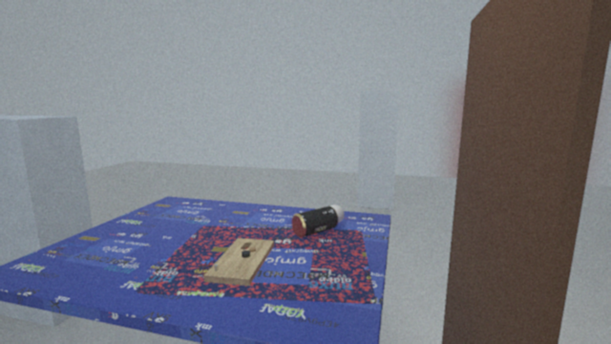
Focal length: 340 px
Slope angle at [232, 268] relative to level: 0°
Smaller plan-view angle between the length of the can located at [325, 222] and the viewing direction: 54°
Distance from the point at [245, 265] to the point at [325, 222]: 0.27 m
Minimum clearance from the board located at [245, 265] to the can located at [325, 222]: 0.08 m
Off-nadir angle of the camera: 78°
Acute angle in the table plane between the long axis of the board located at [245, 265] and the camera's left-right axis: 80°
